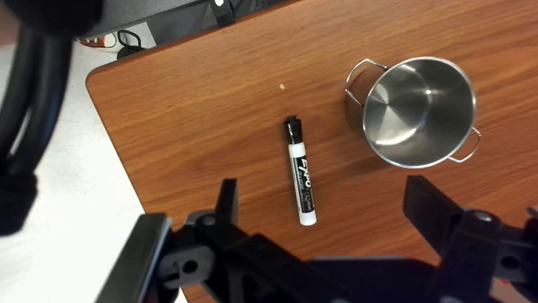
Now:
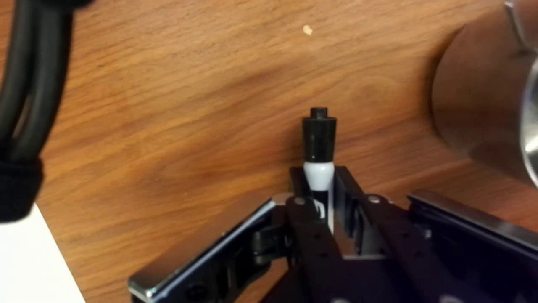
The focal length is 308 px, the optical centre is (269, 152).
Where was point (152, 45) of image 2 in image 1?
[198, 95]
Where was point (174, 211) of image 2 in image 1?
[209, 185]
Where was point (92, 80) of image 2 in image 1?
[164, 113]
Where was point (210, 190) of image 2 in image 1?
[229, 173]
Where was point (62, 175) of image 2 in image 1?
[146, 165]
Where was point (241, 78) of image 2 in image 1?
[246, 112]
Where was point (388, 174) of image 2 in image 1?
[327, 163]
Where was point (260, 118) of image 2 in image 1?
[257, 133]
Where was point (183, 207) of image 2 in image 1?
[214, 182]
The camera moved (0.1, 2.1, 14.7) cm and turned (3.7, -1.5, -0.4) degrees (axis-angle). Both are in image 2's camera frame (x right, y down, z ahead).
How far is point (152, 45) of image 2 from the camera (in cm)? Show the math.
Match in image 1: (198, 95)
Lens distortion: small
With the camera's turn undone = (198, 95) rotated by (-3.7, 1.5, 0.4) degrees = (207, 115)
Disparity in y = 115 - 45 = 70 px
Pixels from centre = 115 - 152 = -37 px
Depth = (focal length * move down - pixels from centre * move ahead) / disparity = (308 * 2.1 - (-37) * 14.7) / 70 = (646.8 - (-543.9)) / 70 = 1190.7 / 70 = 17.0 cm
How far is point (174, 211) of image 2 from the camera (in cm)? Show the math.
Match in image 1: (209, 185)
Lens distortion: small
With the camera's turn undone = (209, 185) rotated by (-3.7, 1.5, 0.4) degrees = (217, 205)
Disparity in x = 217 - 174 = 43 px
Pixels from centre = 217 - 269 = -52 px
Depth = (focal length * move right - pixels from centre * move ahead) / disparity = (308 * 0.1 - (-52) * 14.7) / 43 = (30.8 - (-764.4)) / 43 = 795.2 / 43 = 18.5 cm
